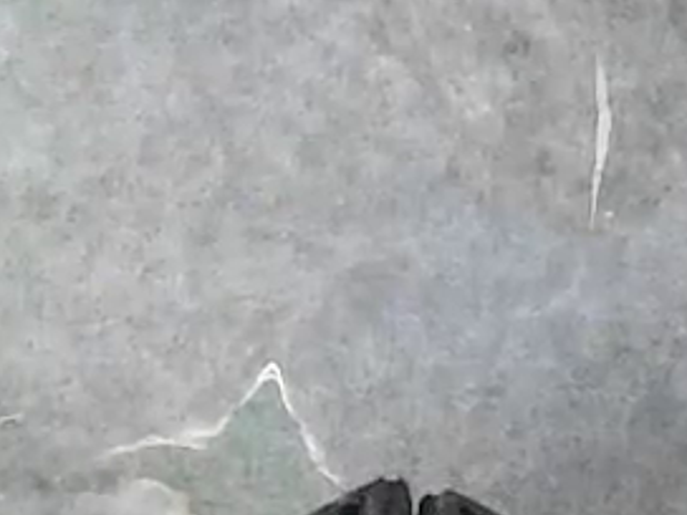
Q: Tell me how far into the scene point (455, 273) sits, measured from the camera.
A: about 17.4 cm
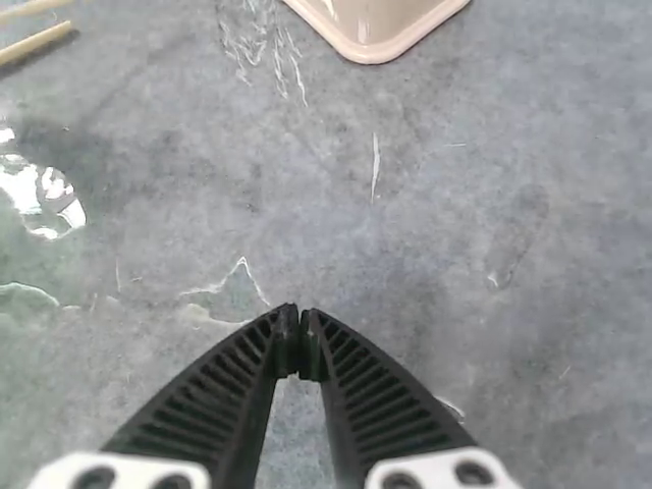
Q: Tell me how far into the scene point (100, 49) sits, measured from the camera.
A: about 21.8 cm
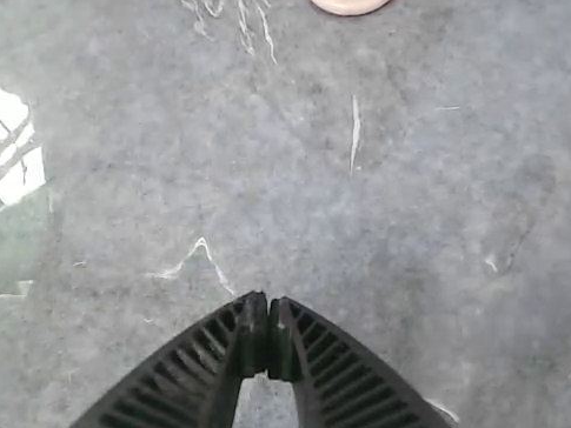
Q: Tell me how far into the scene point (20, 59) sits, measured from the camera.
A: about 21.0 cm
